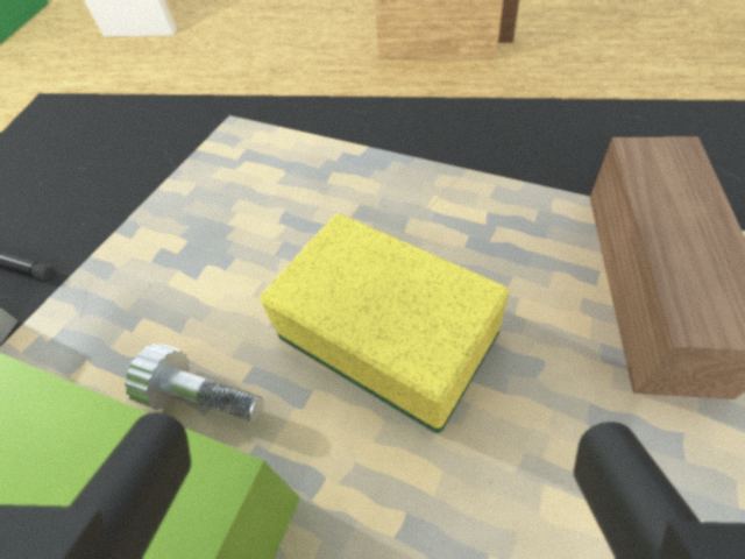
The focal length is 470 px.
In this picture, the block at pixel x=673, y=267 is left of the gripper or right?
Right, that's it.
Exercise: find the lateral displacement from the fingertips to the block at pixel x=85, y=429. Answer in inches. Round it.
4 in left.
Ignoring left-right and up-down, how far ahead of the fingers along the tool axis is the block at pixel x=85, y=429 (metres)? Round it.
The block at pixel x=85, y=429: 0.04 m.
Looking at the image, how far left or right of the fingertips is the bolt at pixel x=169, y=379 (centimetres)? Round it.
For the bolt at pixel x=169, y=379: 10 cm left.
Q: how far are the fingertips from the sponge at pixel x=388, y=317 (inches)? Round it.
Something like 4 in.
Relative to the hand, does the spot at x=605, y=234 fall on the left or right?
I'm going with right.
